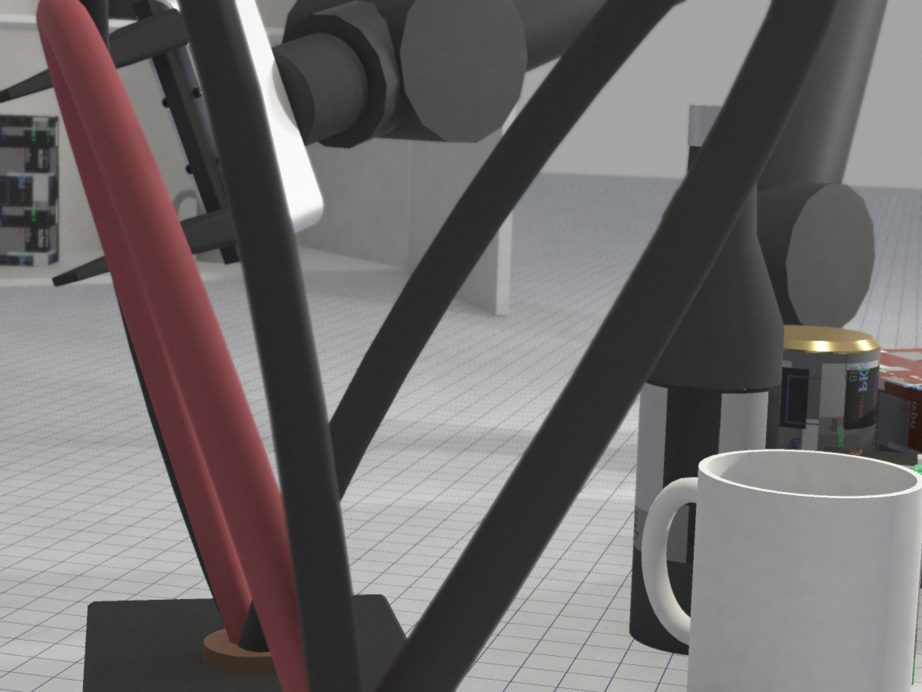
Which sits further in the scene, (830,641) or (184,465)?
(830,641)

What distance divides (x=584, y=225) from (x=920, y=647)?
2.48 meters

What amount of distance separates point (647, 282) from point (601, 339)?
0.043 feet

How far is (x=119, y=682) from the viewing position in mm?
490

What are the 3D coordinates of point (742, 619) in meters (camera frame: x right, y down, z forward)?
(0.101, 0.098, 0.620)

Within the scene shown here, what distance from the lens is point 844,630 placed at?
24.02 inches

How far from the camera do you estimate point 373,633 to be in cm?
54.1

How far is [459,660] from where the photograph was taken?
0.30 meters

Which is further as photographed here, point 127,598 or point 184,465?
point 127,598

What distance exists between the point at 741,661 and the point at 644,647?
0.13 meters

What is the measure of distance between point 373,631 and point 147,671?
76mm

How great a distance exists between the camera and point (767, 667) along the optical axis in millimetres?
616

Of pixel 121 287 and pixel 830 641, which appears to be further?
pixel 830 641

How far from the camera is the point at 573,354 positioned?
159.4 cm

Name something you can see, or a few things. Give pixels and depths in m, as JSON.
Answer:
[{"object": "mug", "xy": [794, 572], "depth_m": 0.608}]

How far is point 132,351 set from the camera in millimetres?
525

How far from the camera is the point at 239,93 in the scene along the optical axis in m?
0.28

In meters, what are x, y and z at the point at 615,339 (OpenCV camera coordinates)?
(0.028, -0.001, 0.310)
